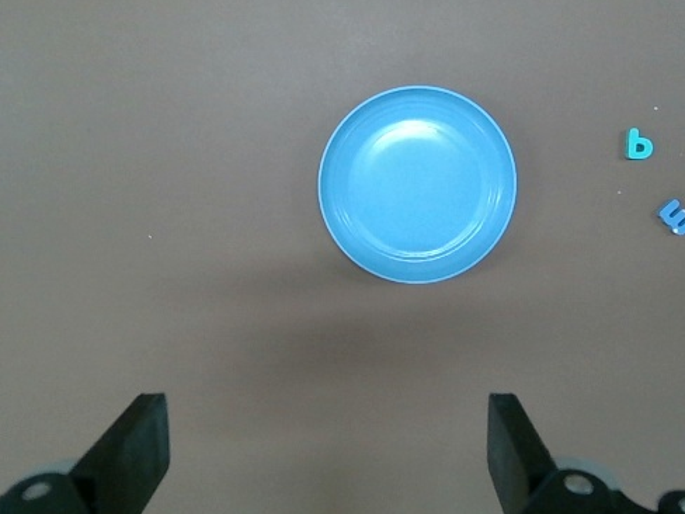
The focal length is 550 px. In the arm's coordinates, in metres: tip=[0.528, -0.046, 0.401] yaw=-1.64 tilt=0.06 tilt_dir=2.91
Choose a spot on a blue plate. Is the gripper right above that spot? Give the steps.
Blue plate: at (417, 172)
Going straight down, the gripper lands at: (357, 204)
Gap right in the image ≈ 0.062 m
Gap up in the image ≈ 0.031 m
Image right, in the arm's axes = (cos(yaw), sin(yaw)) = (cos(-1.64), sin(-1.64)) = (-0.069, -0.998)
Image up, in the arm's axes = (-sin(yaw), cos(yaw)) = (0.998, -0.069)
Move = gap right · image right + gap up · image up = 0.062 · (-0.069, -0.998) + 0.031 · (0.998, -0.069) = (0.027, -0.064) m
New position = tip + move = (0.528, -0.046) + (0.027, -0.064) = (0.555, -0.110) m
Distance to move = √(0.027² + (-0.064)²) = 0.069 m
Lined up (within 0.02 m)? 0.069 ≥ 0.02, so no
